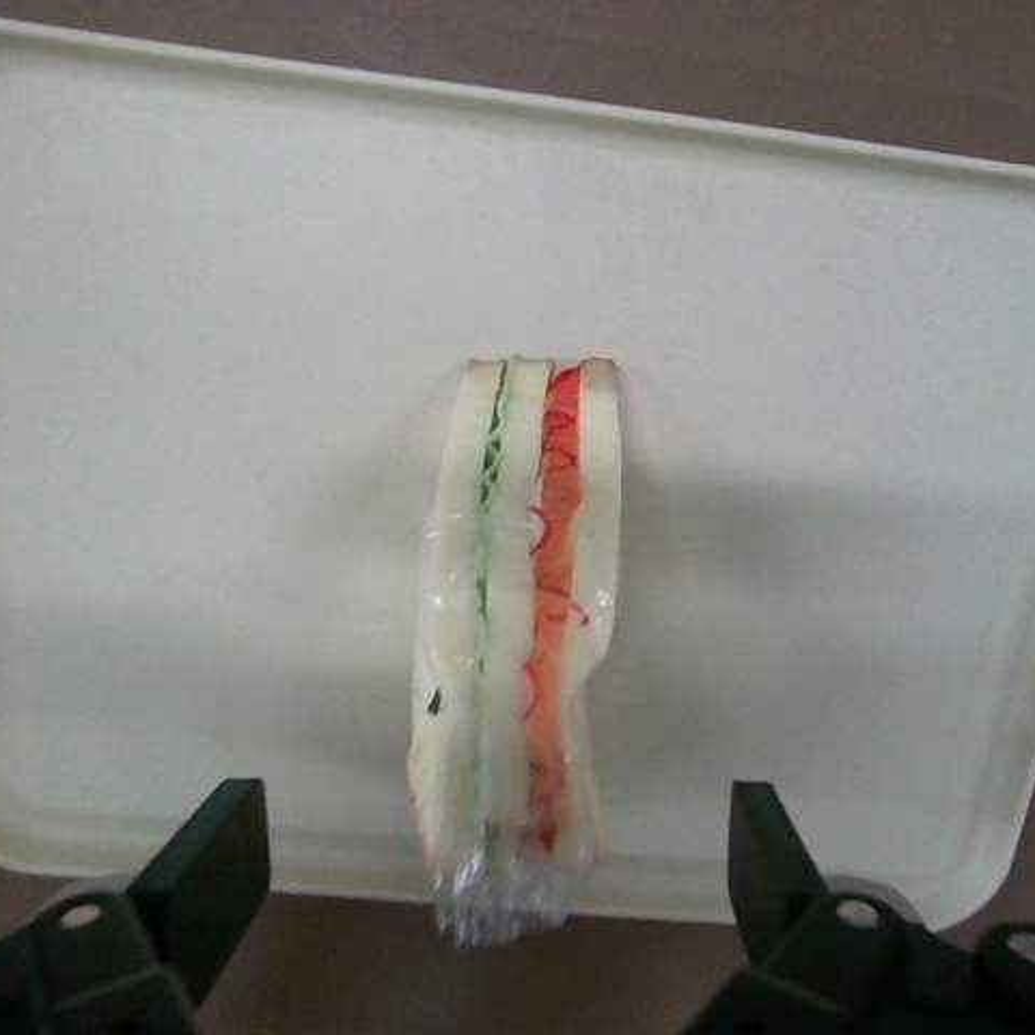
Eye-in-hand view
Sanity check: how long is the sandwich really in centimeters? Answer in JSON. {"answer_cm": 16.1}
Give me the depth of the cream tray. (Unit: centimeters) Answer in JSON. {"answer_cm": 25.6}
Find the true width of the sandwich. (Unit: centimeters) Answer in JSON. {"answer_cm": 4.8}
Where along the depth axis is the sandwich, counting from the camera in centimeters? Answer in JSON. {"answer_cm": 20.9}
